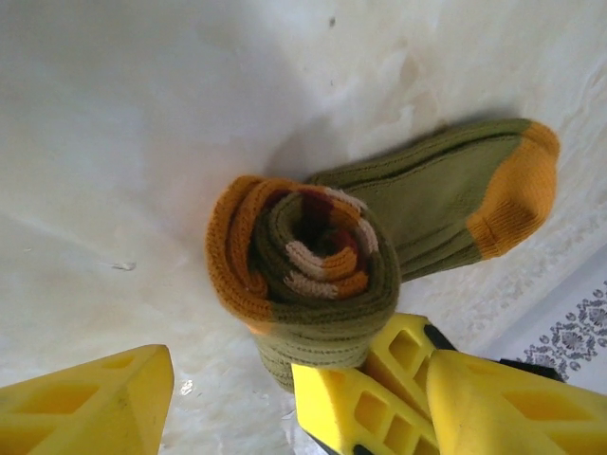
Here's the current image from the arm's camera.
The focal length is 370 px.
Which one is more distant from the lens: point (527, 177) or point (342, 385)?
Point (527, 177)
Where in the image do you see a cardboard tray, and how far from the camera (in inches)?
No cardboard tray in view, so I can't say.
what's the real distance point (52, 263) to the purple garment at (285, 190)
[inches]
I can't find the purple garment in this picture.
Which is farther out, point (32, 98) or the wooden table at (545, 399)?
There isn't a wooden table in this view.
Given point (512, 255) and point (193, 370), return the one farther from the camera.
Point (512, 255)
